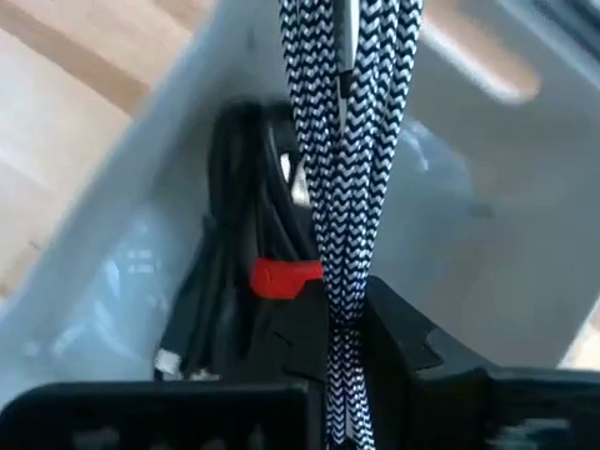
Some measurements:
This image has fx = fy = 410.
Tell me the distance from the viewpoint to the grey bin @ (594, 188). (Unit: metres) 0.202 metres.
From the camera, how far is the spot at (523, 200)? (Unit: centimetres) 19.5 centimetres.
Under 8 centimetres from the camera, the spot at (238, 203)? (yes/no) No.
